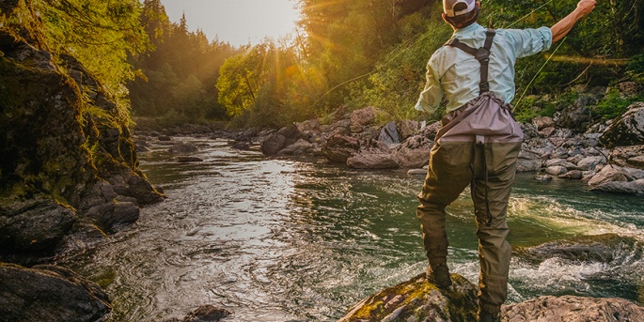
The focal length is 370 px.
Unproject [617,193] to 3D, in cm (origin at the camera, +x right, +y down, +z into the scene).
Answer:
(897, 101, 1086)

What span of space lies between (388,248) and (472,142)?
4.65m

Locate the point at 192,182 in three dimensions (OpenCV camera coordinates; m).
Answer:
(-5.01, 0.88, 14.47)

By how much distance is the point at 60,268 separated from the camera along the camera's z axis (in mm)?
4766

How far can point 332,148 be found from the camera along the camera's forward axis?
21176 mm

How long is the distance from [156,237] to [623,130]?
54.2ft

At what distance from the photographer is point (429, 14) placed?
40147 mm

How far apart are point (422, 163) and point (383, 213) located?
8850 millimetres

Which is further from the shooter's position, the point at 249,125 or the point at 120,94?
the point at 249,125

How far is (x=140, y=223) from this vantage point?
860cm

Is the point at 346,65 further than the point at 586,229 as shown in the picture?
Yes

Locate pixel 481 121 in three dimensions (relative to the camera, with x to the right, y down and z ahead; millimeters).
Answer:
(1171, -282, 2681)

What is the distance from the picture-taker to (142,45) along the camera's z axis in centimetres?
1358

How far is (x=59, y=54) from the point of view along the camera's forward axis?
989cm

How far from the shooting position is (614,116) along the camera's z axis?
677 inches

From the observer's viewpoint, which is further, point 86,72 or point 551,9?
point 551,9

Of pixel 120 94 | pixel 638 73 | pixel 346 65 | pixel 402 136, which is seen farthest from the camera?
pixel 346 65

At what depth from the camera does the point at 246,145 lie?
111ft

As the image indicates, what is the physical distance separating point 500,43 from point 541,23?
23.3 m

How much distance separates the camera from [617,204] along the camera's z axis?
31.9 ft

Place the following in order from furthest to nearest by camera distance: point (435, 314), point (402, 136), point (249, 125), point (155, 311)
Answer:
point (249, 125), point (402, 136), point (155, 311), point (435, 314)

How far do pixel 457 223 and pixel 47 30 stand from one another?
1125 centimetres

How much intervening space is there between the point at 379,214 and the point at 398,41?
34736 mm
